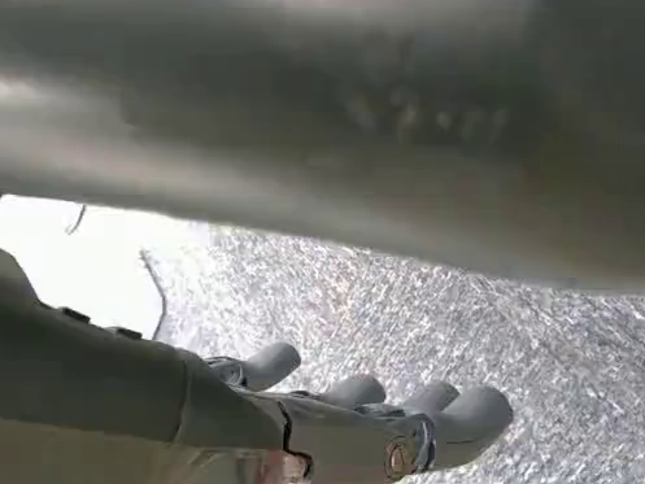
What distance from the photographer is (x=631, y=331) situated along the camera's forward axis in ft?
1.788

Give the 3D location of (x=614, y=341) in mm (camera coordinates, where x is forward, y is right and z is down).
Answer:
(557, 301, 103)

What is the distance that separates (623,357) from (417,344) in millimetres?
275

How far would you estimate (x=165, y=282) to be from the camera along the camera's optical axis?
1.329m

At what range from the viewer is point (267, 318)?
101.5 cm

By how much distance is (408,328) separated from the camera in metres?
0.771

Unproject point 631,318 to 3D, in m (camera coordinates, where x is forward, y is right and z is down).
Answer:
(0.547, 0.314, 0.078)

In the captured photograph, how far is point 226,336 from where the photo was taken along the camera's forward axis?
110.6 cm

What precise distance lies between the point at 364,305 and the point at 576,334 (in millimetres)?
329

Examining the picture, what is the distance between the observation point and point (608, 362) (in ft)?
1.834

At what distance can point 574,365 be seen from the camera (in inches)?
23.07

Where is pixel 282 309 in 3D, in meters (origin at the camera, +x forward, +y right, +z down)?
(0.989, -0.068, 0.118)

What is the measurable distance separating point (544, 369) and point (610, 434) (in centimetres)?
9.4

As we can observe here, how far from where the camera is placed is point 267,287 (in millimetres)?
1026

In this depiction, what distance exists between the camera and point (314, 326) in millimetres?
919

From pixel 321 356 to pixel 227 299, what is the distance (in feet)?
0.963
